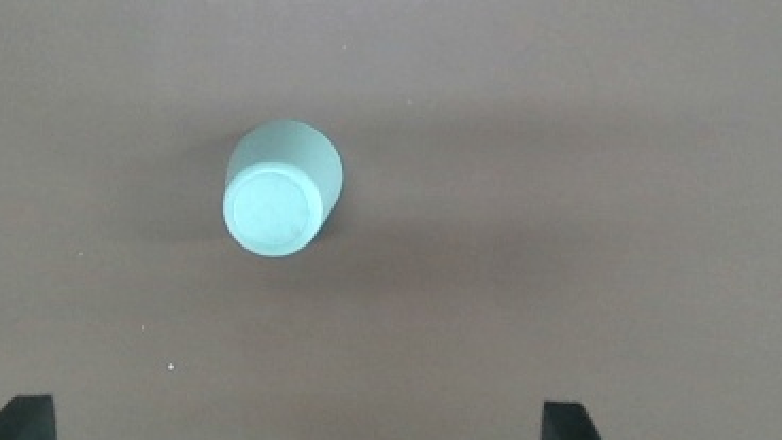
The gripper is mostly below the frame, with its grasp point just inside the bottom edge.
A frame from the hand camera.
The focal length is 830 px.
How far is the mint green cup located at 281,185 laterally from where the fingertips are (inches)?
left: 1.2
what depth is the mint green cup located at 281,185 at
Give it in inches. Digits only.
18.1
